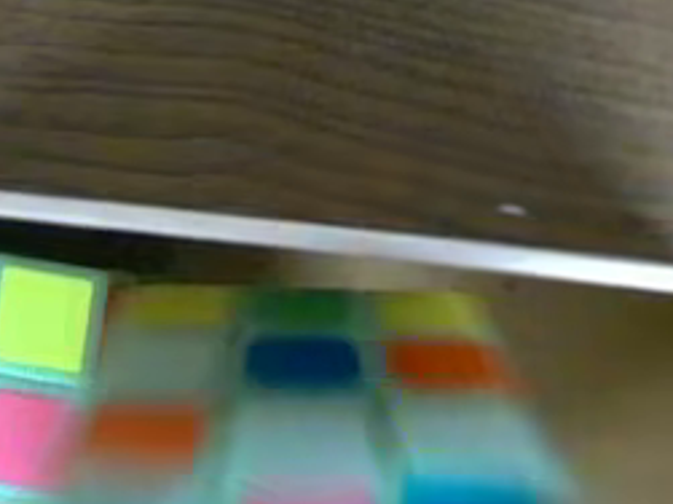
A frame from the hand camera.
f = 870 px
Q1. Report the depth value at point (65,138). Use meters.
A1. 0.191 m.

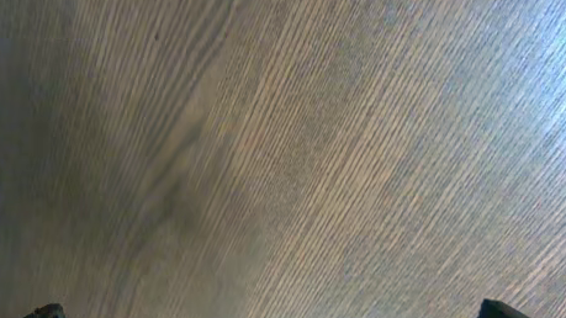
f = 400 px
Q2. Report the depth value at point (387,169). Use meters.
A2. 0.199 m.

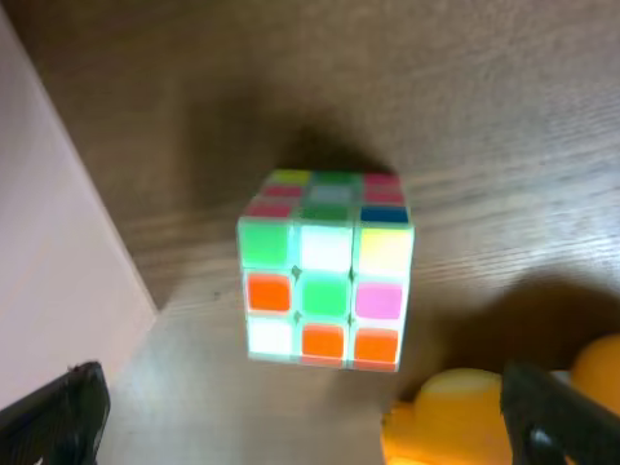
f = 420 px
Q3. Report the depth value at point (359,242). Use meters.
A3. 0.134 m.

